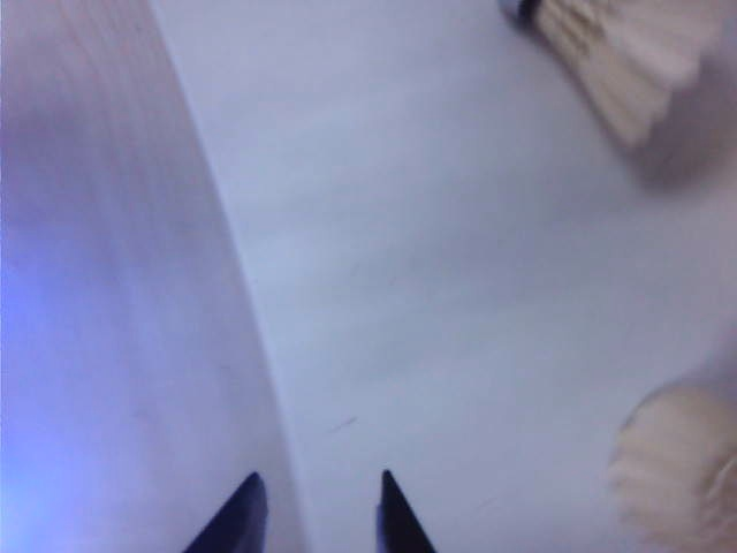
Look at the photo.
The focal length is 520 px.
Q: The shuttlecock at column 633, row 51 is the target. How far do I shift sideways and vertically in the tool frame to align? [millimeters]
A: 96 millimeters right / 52 millimeters up
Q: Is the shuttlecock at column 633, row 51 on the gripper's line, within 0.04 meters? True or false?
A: false
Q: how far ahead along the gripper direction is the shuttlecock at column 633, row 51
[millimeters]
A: 136 millimeters
